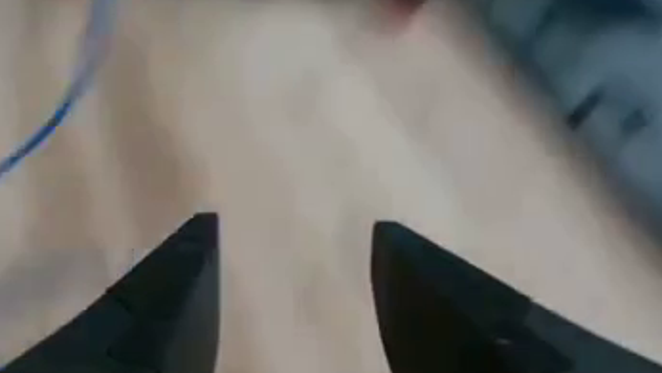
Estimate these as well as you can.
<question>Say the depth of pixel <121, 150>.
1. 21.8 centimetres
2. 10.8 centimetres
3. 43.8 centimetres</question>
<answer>3.</answer>
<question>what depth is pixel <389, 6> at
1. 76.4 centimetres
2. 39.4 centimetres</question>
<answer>1.</answer>
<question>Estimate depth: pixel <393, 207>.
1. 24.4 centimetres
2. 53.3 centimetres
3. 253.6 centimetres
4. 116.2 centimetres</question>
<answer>2.</answer>
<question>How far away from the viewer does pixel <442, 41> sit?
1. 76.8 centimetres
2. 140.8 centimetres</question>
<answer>1.</answer>
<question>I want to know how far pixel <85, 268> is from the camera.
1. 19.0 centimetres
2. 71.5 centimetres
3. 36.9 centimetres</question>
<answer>3.</answer>
